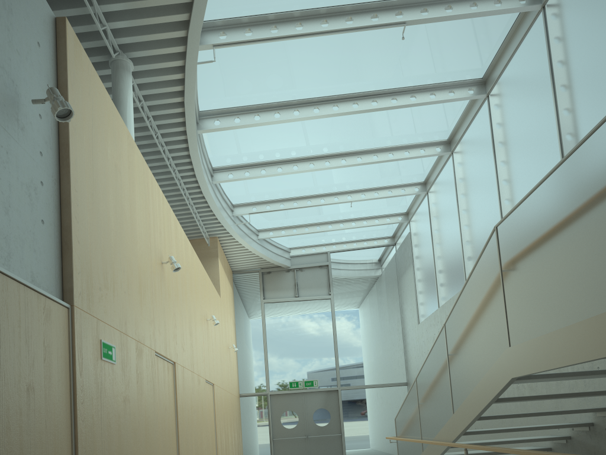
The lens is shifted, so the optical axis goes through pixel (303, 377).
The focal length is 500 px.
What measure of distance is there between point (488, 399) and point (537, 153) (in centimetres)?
384

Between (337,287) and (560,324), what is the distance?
11.4 m

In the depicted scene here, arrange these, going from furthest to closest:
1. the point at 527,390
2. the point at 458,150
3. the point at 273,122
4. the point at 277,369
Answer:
1. the point at 277,369
2. the point at 458,150
3. the point at 273,122
4. the point at 527,390

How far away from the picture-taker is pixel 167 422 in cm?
575

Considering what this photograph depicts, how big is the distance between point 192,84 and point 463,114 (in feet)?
16.0

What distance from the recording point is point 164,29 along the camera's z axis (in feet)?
17.2

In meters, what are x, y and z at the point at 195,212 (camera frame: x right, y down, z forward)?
(-2.10, -3.24, 9.84)

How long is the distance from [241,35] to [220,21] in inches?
10.7

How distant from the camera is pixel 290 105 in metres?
7.61

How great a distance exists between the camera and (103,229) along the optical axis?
3989 millimetres

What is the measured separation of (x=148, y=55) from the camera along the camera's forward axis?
18.6 ft

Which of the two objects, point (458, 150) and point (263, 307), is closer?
point (458, 150)

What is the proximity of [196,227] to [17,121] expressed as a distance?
799cm

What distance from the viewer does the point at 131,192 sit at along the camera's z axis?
483cm

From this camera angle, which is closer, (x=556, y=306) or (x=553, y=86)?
(x=556, y=306)

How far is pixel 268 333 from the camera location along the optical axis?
14.2m

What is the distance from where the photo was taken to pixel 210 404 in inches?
353

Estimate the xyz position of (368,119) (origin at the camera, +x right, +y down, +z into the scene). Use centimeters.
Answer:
(108, -428, 833)

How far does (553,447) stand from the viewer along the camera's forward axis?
6.42m

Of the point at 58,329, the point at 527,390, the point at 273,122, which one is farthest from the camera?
the point at 273,122

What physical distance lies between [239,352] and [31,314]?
37.1 ft

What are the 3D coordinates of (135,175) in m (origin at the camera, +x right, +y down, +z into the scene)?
(-1.67, -2.02, 5.02)

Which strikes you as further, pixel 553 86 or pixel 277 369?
pixel 277 369
